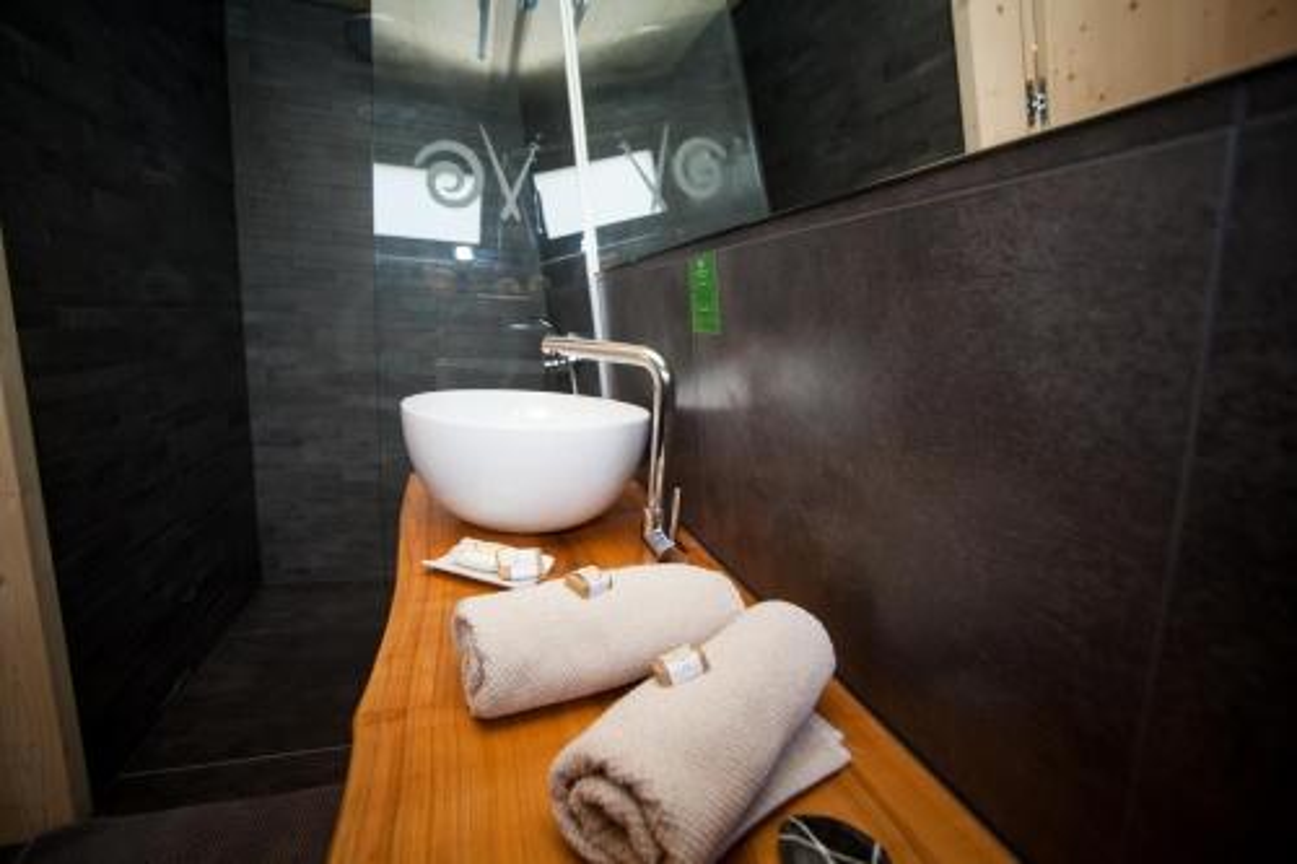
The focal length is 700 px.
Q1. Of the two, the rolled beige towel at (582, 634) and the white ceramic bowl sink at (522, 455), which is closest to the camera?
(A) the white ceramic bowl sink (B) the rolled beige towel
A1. B

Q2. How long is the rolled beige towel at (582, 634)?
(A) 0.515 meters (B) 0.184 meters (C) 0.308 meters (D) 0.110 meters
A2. C

